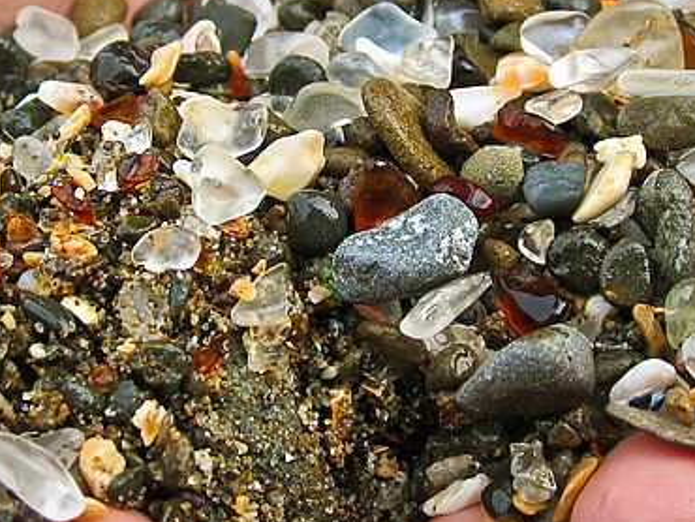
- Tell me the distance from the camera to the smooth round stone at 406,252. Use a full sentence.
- The estimated depth of the smooth round stone at 406,252 from the camera is 21.0 cm.
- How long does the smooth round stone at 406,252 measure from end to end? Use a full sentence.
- The physical length of the smooth round stone at 406,252 comes to roughly 1.8 cm.
